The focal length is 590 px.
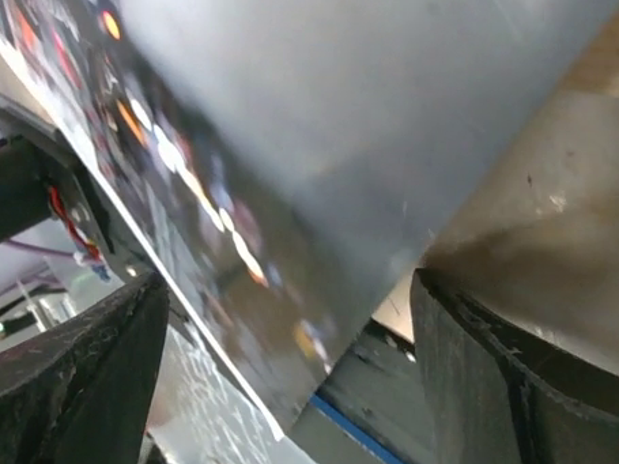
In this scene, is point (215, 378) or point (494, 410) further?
point (215, 378)

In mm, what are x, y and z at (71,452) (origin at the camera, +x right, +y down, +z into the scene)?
(-35, 32, 87)

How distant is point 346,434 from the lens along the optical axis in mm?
235

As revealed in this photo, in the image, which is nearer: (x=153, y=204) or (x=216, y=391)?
(x=153, y=204)

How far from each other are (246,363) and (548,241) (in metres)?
0.172

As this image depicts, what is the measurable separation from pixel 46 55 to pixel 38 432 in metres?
0.252

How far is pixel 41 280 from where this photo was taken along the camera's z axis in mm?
790

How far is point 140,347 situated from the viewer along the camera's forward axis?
0.122 metres

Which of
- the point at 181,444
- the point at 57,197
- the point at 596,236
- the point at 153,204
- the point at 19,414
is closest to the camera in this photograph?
the point at 19,414

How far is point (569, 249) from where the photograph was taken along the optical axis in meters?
0.109

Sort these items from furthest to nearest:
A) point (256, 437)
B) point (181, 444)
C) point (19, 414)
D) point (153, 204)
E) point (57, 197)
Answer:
1. point (181, 444)
2. point (57, 197)
3. point (256, 437)
4. point (153, 204)
5. point (19, 414)

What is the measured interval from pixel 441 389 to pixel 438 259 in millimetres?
32

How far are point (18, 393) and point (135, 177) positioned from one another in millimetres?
184

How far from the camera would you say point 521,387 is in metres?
0.080

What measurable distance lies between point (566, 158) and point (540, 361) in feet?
0.113

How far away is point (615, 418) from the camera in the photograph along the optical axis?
60mm

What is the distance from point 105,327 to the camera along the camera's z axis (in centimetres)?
10.3

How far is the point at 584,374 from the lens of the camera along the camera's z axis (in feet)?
0.277

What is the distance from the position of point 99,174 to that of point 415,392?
0.719 ft

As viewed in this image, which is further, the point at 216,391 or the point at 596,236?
the point at 216,391

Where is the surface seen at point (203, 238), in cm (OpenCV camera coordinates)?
(-3.7, 0.2, 20.7)

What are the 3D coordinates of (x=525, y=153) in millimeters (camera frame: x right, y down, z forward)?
(39, -14, 105)

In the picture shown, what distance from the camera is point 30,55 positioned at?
311mm
